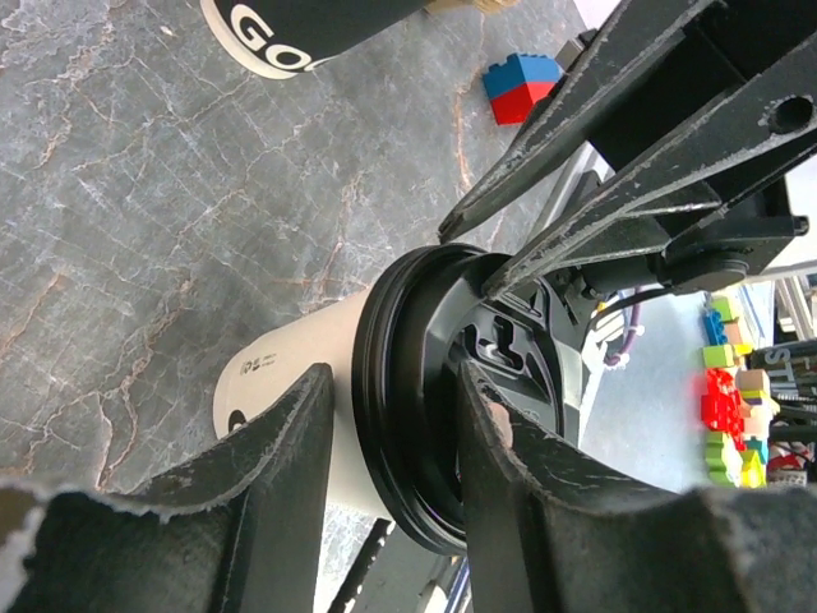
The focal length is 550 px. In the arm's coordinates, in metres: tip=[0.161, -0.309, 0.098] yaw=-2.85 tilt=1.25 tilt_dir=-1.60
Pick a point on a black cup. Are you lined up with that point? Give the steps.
Black cup: at (280, 35)
Where the gripper would land, going straight down: (391, 377)
Error right in the picture ≈ -0.001 m
Error up in the picture ≈ 0.150 m
Picture right, in the arm's axes = (cos(yaw), sin(yaw)) = (cos(-2.85), sin(-2.85)) = (-0.958, -0.287)
Picture up, in the arm's axes = (-sin(yaw), cos(yaw)) = (0.287, -0.958)
Move = error right · picture right + error up · picture up = -0.001 · (-0.958, -0.287) + 0.150 · (0.287, -0.958) = (0.044, -0.143) m
New position = tip + move = (0.161, -0.309) + (0.044, -0.143) = (0.205, -0.452) m
Length of the move = √(0.044² + (-0.143)²) = 0.150 m
Lined up (within 0.02 m)? 0.150 ≥ 0.02, so no
